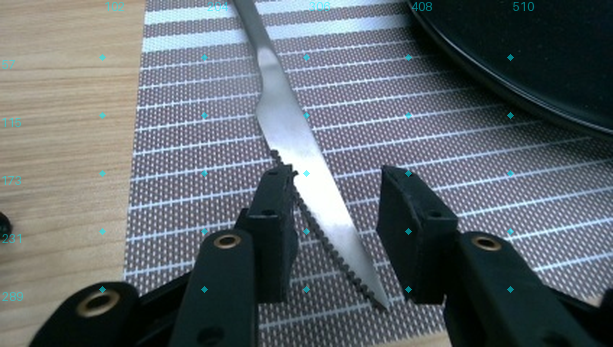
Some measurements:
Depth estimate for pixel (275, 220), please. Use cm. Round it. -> 7
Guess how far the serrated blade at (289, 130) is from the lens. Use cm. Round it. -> 14
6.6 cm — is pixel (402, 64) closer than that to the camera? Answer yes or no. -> no
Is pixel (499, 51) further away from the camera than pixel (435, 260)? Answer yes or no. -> yes
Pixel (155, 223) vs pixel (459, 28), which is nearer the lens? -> pixel (155, 223)
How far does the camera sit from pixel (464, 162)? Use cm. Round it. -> 14
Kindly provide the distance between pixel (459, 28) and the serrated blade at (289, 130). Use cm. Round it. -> 11
